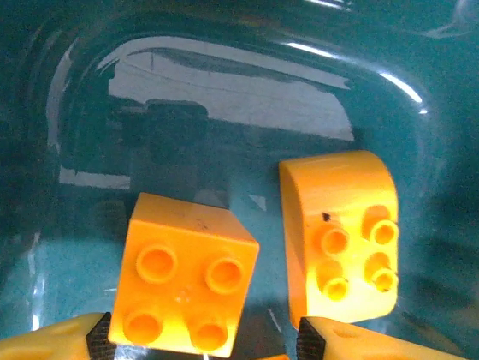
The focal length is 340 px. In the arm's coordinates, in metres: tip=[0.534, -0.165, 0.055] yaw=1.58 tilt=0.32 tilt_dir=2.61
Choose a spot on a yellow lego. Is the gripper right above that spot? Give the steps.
Yellow lego: pixel (340, 201)
Going straight down, the gripper lands at: (206, 331)
Error right in the image ≈ 0.043 m
Error up in the image ≈ 0.034 m
Image right, in the arm's axes = (cos(yaw), sin(yaw)) = (cos(1.58), sin(1.58)) = (-0.009, 1.000)
Image up, in the arm's axes = (-sin(yaw), cos(yaw)) = (-1.000, -0.009)
Move = error right × image right + error up × image up = 0.043 × (-0.009, 1.000) + 0.034 × (-1.000, -0.009) = (-0.034, 0.043) m
New position = tip + move = (0.534, -0.165) + (-0.034, 0.043) = (0.500, -0.122) m
Length of the move = √((-0.034)² + 0.043²) = 0.055 m
Lined up (within 0.02 m)? 0.055 ≥ 0.02, so no
